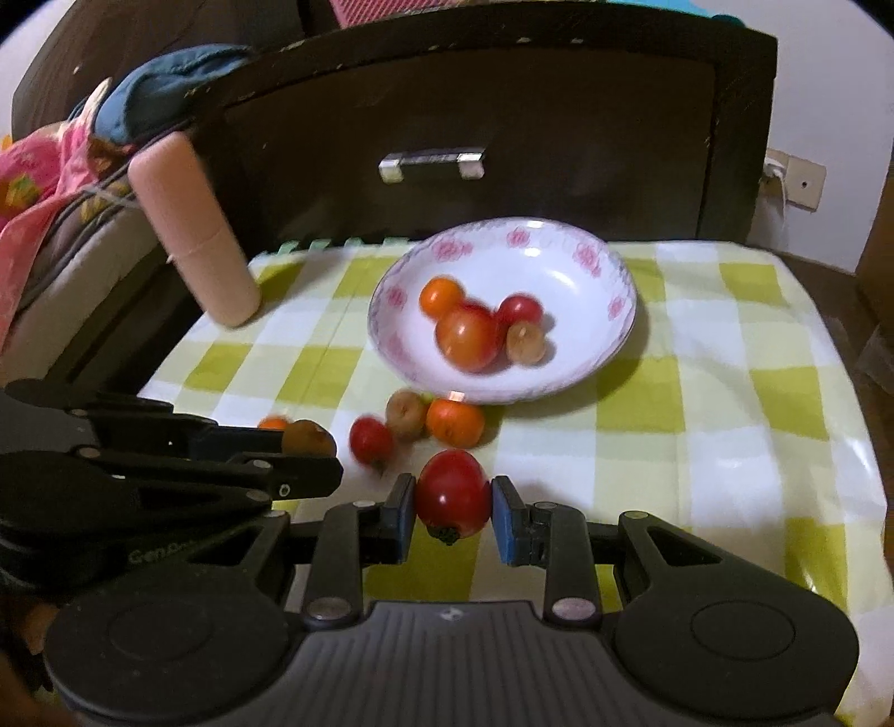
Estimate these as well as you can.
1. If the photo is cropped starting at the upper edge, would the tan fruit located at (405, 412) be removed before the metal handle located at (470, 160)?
No.
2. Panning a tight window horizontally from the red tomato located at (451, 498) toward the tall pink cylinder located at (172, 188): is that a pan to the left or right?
Left.
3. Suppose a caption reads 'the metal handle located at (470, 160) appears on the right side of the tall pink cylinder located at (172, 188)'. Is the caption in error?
No.
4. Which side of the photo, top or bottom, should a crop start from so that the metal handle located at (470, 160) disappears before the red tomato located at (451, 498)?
Top.
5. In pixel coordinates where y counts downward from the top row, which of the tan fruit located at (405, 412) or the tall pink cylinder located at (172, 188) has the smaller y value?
The tall pink cylinder.
